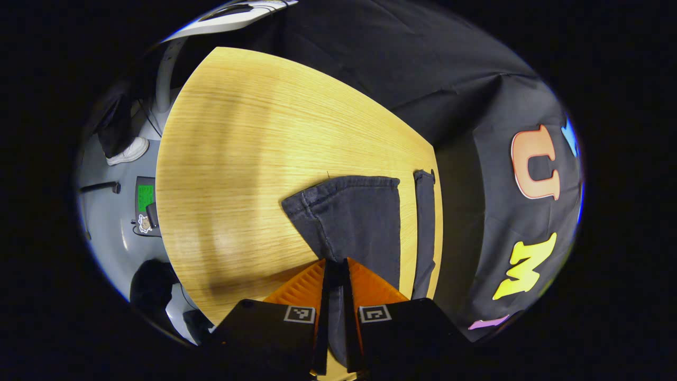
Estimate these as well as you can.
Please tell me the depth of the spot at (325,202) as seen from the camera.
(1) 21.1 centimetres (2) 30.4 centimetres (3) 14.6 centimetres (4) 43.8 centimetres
3
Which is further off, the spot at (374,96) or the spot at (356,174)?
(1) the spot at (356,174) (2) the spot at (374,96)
2
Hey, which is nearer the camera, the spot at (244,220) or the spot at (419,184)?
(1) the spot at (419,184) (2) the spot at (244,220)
2
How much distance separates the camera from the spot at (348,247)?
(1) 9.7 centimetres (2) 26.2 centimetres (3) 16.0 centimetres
3
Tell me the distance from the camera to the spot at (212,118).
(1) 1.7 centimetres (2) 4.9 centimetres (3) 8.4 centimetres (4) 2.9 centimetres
3
